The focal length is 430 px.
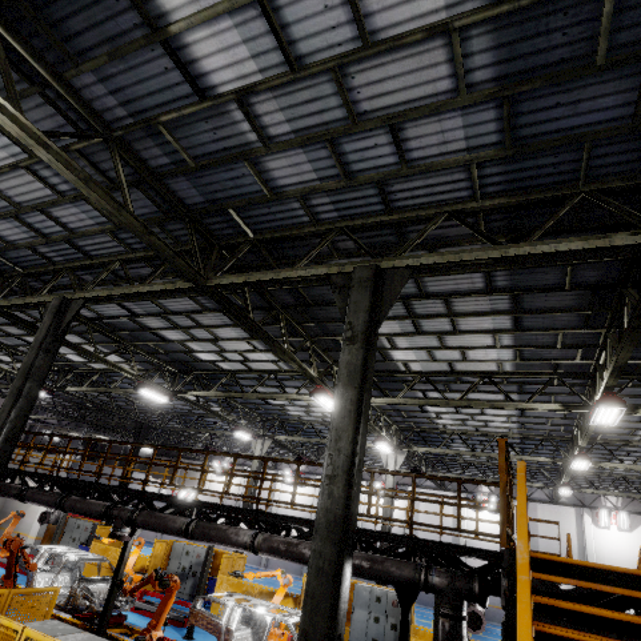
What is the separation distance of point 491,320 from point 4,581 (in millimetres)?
15345

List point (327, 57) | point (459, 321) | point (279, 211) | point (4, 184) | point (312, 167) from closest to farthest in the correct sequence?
point (327, 57) → point (312, 167) → point (279, 211) → point (4, 184) → point (459, 321)

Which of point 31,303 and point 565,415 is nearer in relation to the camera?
point 31,303

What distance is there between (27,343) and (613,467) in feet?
81.3

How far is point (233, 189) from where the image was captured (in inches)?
299

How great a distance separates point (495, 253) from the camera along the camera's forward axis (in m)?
6.30

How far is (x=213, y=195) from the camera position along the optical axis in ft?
25.6

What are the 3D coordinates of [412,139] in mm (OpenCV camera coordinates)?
(1299, -2547, 6068)

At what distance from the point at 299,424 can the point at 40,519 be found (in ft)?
42.2

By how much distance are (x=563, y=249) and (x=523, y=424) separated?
44.3 feet

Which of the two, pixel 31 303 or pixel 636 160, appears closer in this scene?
pixel 636 160

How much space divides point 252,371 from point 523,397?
991cm

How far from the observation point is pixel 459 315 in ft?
33.5

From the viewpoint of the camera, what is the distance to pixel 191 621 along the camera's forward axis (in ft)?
37.1

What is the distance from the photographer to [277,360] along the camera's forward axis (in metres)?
15.3

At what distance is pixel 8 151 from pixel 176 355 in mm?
10002

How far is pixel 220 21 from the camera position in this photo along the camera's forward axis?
16.6 ft

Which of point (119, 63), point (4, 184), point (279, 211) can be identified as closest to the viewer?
point (119, 63)

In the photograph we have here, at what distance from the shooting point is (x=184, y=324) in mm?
13653

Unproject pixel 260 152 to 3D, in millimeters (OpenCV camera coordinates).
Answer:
(-920, -2584, 6637)

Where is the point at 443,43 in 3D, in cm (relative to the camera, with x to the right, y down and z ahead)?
(138, -311, 487)

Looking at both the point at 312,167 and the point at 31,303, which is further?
the point at 31,303

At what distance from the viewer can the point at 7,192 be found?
876cm
